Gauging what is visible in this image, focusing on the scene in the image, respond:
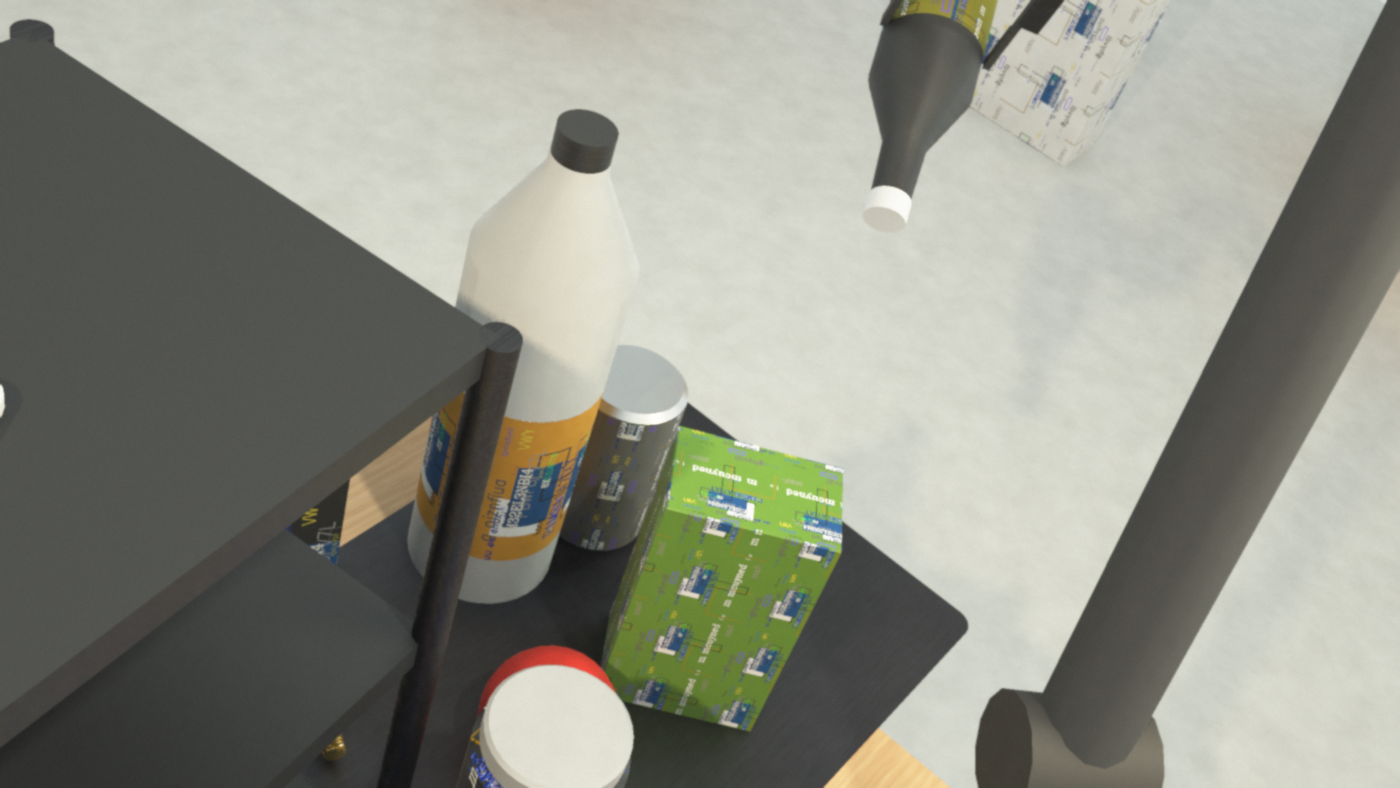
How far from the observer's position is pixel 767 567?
77.5 cm

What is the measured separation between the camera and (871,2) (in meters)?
3.65

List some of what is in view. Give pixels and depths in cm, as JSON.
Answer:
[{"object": "can", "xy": [625, 450], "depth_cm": 87.2}, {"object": "box", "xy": [722, 578], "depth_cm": 78.3}]

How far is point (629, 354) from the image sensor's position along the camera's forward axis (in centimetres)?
89.2

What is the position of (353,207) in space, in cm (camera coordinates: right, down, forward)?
(-59.5, -32.0, 257.5)

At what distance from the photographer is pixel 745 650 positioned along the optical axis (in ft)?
2.69

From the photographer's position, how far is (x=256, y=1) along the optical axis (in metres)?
2.95

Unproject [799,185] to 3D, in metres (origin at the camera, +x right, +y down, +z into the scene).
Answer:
(0.198, -0.415, 2.990)

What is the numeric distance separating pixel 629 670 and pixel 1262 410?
0.39 metres

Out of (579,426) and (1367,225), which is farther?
(579,426)

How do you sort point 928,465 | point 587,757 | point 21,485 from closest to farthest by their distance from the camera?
point 21,485 < point 587,757 < point 928,465

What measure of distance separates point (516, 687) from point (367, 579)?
0.764ft

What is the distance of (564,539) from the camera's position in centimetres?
93.2

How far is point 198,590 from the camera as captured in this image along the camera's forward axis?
42.9 cm

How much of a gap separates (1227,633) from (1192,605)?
1868 millimetres

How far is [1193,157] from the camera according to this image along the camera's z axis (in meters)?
3.52

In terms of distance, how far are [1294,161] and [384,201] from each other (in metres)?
2.25
